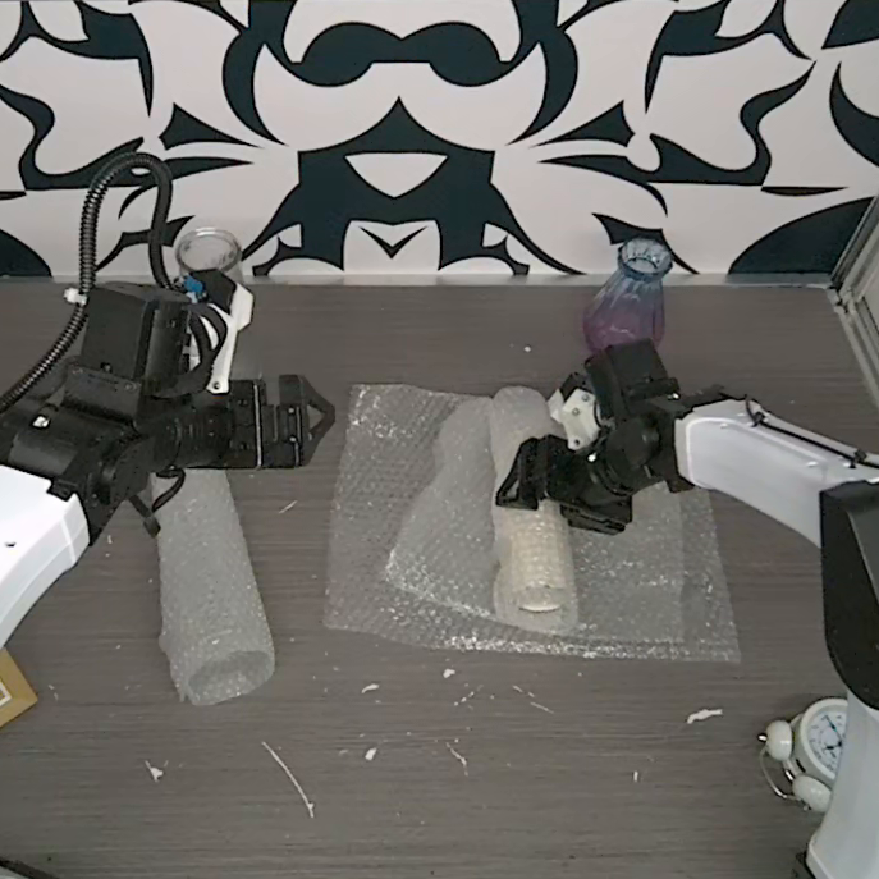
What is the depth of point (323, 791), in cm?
84.6
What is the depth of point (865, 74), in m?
1.044
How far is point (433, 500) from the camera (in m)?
0.976
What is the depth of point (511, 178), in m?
1.150
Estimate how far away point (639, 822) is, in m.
0.839
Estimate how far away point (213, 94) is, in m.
1.064
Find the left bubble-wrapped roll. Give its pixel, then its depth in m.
(210, 600), 0.862 m
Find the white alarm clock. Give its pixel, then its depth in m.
(788, 746), 0.830 m
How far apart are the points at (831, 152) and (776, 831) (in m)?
0.746
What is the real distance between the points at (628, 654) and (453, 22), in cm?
66.1
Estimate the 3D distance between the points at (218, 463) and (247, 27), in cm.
52.3
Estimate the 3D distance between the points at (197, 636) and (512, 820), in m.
0.314
